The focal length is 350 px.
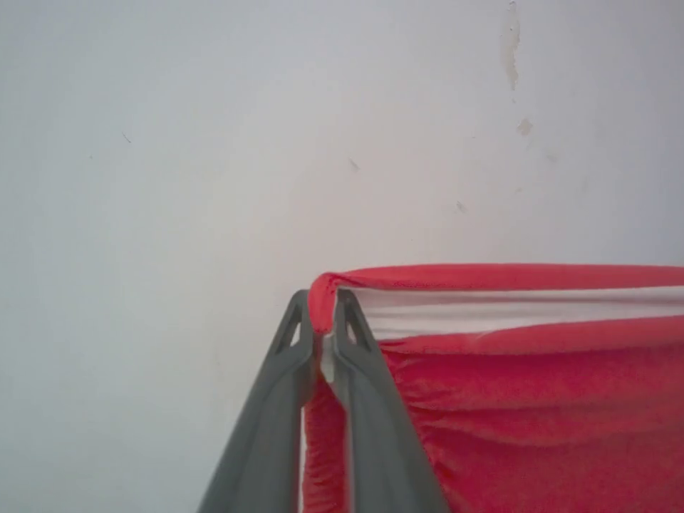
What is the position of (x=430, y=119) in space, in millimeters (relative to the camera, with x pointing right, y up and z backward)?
(99, 154, -391)

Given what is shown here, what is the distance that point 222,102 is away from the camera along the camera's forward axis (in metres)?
0.37

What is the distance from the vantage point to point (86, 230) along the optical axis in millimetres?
330

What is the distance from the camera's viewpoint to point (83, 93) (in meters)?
0.35

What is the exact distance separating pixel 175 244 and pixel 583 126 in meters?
0.48

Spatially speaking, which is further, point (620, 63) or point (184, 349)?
point (620, 63)

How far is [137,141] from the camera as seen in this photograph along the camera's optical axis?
360mm

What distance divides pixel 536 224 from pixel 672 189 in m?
0.18

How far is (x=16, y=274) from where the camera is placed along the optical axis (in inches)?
12.41

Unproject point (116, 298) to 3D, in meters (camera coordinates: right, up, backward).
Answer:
(-0.216, -0.040, -0.332)

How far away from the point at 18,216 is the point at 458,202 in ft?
1.50

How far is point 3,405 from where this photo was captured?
346 millimetres

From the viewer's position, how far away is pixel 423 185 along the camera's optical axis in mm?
414

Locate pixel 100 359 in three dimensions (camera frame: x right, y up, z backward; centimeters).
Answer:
(-23.9, -10.2, -34.3)

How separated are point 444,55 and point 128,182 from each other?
37.2cm

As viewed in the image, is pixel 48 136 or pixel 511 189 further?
pixel 511 189

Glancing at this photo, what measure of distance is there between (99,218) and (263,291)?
0.17 meters

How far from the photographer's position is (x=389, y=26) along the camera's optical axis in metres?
0.38

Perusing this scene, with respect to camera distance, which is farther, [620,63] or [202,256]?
[620,63]

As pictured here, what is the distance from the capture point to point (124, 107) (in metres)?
0.35

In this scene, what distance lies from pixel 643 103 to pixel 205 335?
590mm
